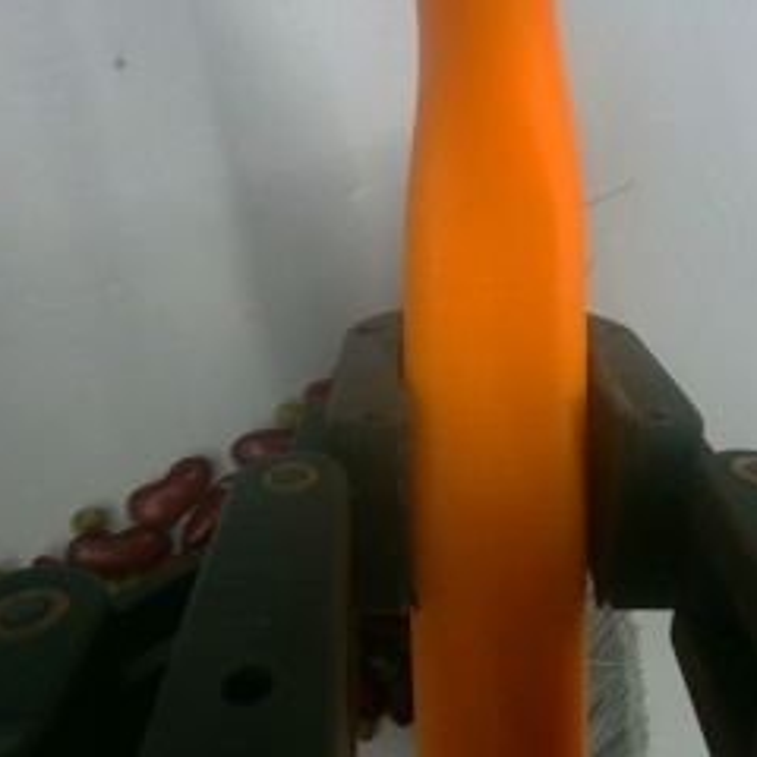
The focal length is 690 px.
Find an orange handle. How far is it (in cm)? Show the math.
Location: (496, 238)
Edges: (408, 378), (585, 378)
Size in the image = 585 - 408 = 177 px
True size ≈ 2.0 cm
Distance = focal length · true size / size in the image = 690 · 2.0 / 177 = 7.8 cm
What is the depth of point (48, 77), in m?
0.120
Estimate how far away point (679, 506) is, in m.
0.074
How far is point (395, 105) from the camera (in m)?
0.139
